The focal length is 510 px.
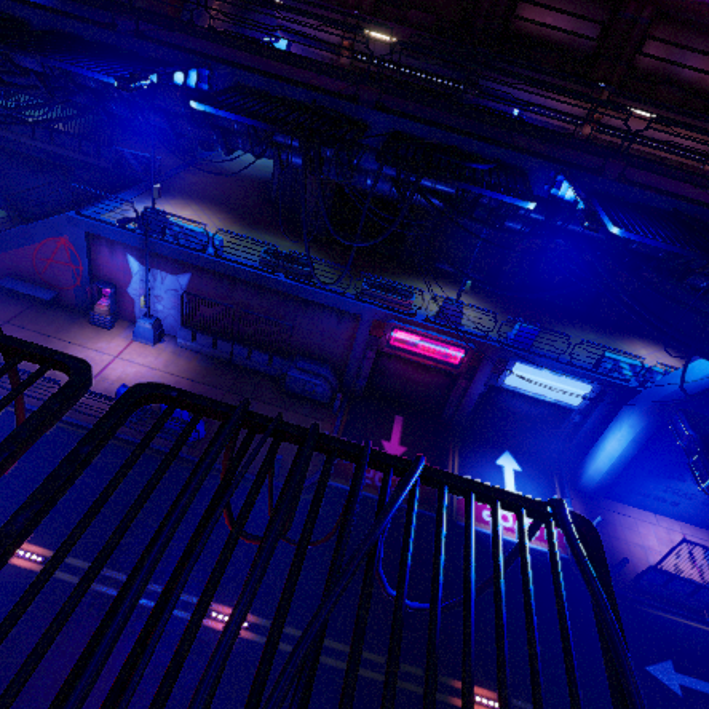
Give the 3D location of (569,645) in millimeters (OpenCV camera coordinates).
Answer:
(1023, 1392, 2393)

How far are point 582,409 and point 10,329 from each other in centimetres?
2430

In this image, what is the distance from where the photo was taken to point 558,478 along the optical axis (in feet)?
73.5

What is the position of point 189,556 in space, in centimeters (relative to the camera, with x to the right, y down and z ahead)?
(-76, 93, 231)

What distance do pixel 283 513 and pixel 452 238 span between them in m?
24.2

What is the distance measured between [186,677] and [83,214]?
1768 cm

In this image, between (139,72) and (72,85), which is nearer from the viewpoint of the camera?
(139,72)

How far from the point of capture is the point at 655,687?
1570 cm

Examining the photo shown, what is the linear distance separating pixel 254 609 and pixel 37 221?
59.5 ft

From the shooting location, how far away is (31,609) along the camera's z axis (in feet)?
43.8

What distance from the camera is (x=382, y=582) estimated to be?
3.94 meters

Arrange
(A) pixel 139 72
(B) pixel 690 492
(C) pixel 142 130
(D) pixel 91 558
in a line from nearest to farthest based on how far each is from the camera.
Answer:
(A) pixel 139 72 < (D) pixel 91 558 < (B) pixel 690 492 < (C) pixel 142 130

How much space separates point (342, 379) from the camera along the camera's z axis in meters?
23.3

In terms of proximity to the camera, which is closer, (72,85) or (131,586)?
(131,586)

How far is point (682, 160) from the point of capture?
20886 mm

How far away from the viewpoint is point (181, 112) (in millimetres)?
12643

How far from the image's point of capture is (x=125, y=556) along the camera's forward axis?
1510 cm

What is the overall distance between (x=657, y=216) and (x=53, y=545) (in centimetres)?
1786

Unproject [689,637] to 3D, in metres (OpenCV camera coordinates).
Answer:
(11.57, 9.83, 17.43)

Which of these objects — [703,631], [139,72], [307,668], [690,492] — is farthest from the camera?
[690,492]

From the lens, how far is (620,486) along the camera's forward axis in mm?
21302

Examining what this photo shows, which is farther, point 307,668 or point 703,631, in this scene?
point 703,631

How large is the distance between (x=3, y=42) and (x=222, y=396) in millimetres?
14063
